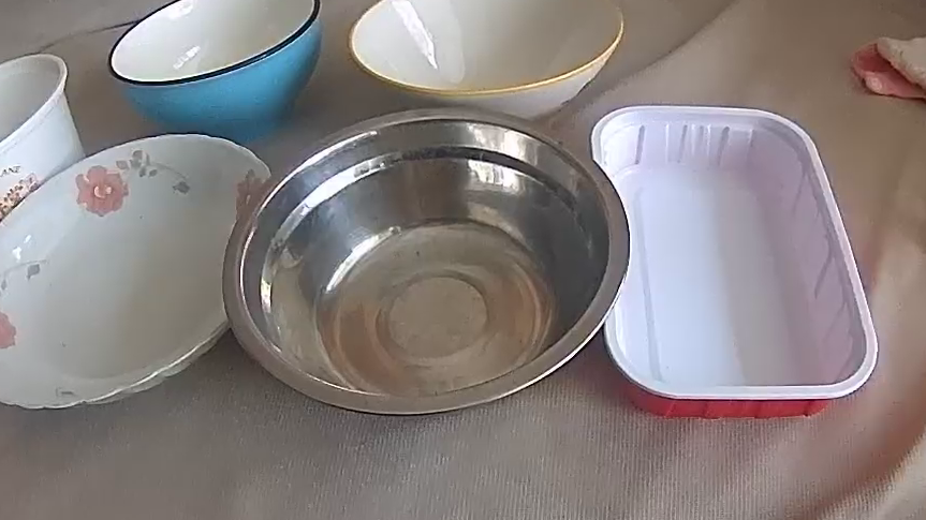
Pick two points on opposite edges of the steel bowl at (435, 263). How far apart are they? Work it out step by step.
Real span ≈ 17.0 cm
Edge pixels: (225, 262), (627, 262)
Apparent span = 627 − 225 = 402 px
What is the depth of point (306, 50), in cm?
45.9
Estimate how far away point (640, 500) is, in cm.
31.0
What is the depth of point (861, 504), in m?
0.281
